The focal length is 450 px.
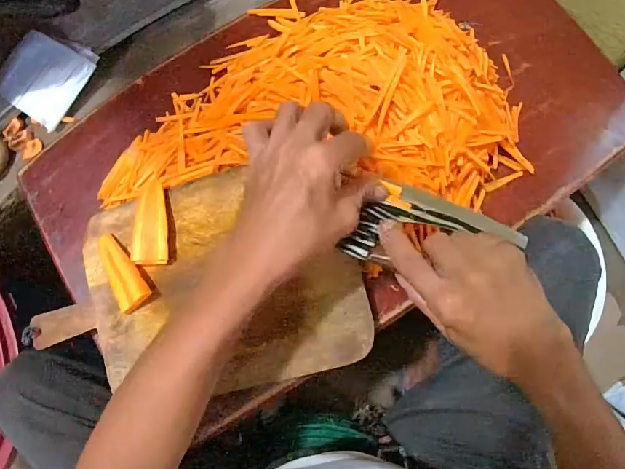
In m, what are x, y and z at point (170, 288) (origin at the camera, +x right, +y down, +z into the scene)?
(-0.151, 0.055, 0.457)

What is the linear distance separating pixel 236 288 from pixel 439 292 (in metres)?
0.14

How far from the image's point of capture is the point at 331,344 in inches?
17.22

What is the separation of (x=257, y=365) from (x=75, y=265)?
263 mm

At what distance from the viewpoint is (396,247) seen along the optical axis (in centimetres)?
34.9

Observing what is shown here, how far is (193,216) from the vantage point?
0.47 m

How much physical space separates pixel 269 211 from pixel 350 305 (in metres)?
0.17

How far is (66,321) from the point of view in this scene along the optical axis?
454mm

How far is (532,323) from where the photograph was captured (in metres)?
0.30

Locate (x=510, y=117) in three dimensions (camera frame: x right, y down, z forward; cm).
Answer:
(25.5, -16.0, 52.6)

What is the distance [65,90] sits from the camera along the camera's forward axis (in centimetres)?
61.3

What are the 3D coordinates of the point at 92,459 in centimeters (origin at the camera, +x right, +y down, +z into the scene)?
(-16.6, 16.4, 27.4)

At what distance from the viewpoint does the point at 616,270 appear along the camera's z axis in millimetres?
894

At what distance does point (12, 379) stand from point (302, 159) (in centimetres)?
41.4

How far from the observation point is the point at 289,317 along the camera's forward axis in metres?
0.44

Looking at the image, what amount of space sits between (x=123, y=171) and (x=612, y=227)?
1019mm

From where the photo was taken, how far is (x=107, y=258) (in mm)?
457
